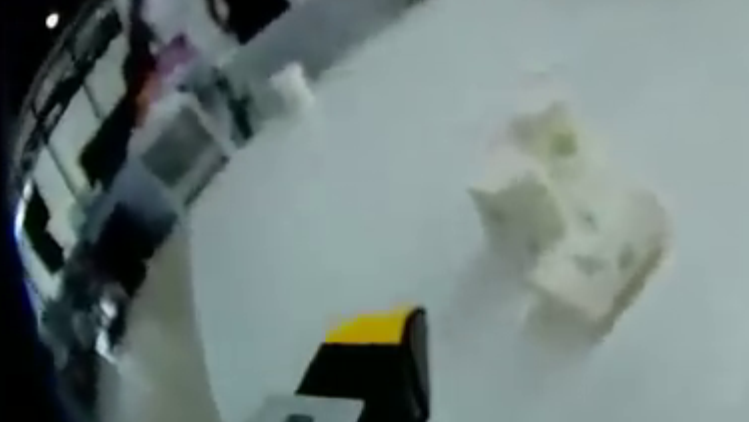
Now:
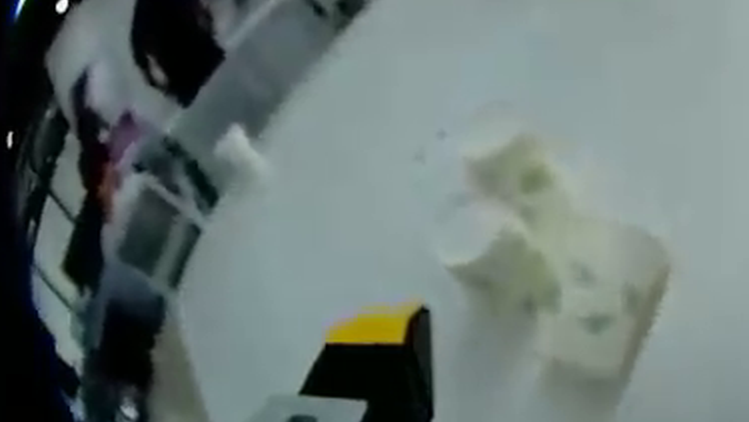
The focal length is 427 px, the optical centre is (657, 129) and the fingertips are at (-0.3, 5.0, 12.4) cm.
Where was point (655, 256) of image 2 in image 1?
[657, 222]
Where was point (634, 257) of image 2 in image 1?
[637, 218]
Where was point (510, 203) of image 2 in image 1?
[538, 157]
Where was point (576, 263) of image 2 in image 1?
[583, 209]
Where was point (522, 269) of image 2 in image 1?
[536, 211]
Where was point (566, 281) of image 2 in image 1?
[571, 223]
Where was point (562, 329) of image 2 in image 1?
[559, 265]
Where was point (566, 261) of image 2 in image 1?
[574, 206]
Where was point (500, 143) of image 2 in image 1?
[541, 108]
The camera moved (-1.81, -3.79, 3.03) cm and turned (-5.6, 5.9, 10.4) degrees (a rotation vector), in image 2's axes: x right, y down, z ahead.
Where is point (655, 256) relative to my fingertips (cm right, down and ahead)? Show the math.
Match in image 1: (657, 222)
Lens distortion: small
Without the rotation = (657, 222) rotated by (5.6, -5.9, -10.4) degrees = (626, 182)
Shift in y = 182 - 256 = -74 px
Pixels from centre = 182 - 129 = 53 px
Depth = (focal length * move down - pixels from centre * move ahead) / shift = (427 * (-3.79) - 53 * 3.03) / (-74) = (-1618.33 - 160.59) / (-74) = -1778.92 / (-74) = 24.0 cm
Right of the camera: about -0.1 cm
Down from the camera: about 7.4 cm
From the fingertips = (right, down, depth) - fingertips = (-0.1, 7.4, 24.0) - (-0.3, 5.0, 12.4) = (0.2, 2.4, 11.6) cm
If I closed now, would that point be between the fingertips? no
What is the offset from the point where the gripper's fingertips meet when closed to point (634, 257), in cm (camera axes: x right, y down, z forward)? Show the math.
Match in image 1: (637, 218)
Lens distortion: small
Without the rotation = (637, 218) rotated by (5.6, -5.9, -10.4) degrees = (606, 182)
Shift in y = 182 - 257 = -75 px
Pixels from centre = 182 - 129 = 53 px
Depth = (focal length * move down - pixels from centre * move ahead) / shift = (427 * (-3.79) - 53 * 3.03) / (-75) = (-1618.33 - 160.59) / (-75) = -1778.92 / (-75) = 23.7 cm
Right of the camera: about -1.3 cm
Down from the camera: about 7.3 cm
From the fingertips = (right, down, depth) - fingertips = (-1.3, 7.3, 23.7) - (-0.3, 5.0, 12.4) = (-1.0, 2.3, 11.3) cm
If I closed now, would that point be between the fingertips? no
